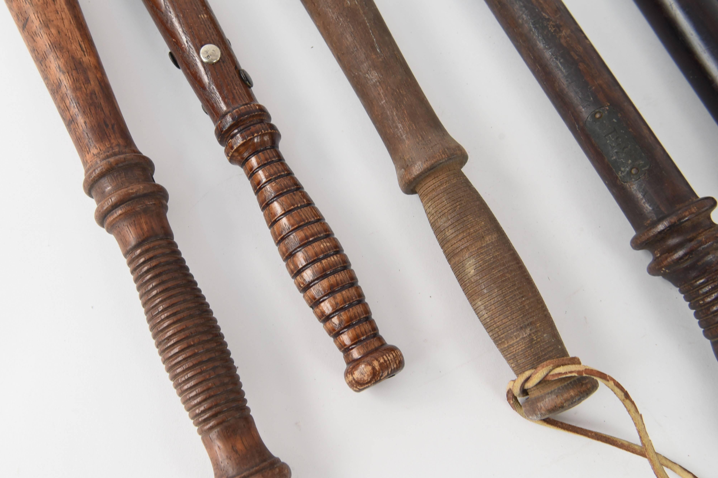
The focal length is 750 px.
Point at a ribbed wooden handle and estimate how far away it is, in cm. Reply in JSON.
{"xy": [207, 384], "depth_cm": 31.7}
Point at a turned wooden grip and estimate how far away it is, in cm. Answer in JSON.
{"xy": [319, 267], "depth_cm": 32.3}
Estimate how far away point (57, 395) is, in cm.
36.7
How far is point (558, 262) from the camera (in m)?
0.372
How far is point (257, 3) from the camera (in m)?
0.415
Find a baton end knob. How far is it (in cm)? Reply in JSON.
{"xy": [558, 397], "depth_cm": 31.6}
